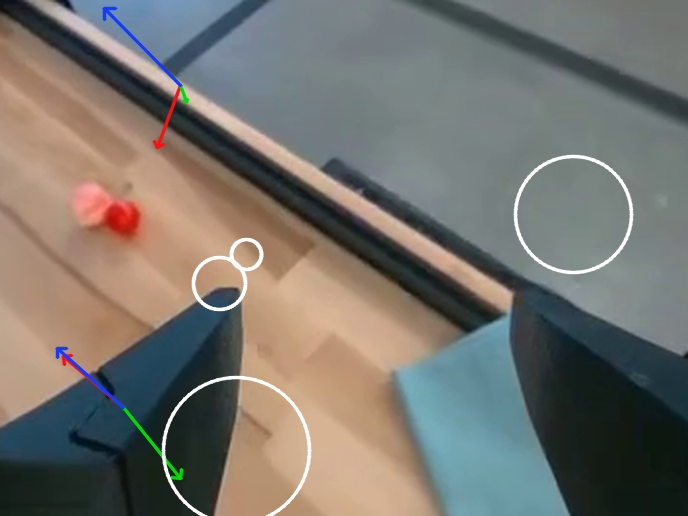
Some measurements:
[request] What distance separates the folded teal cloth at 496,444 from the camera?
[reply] 0.362 m
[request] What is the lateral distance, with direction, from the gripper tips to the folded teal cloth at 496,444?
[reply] right by 0.081 m
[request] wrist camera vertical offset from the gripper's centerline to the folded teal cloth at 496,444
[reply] down by 0.197 m
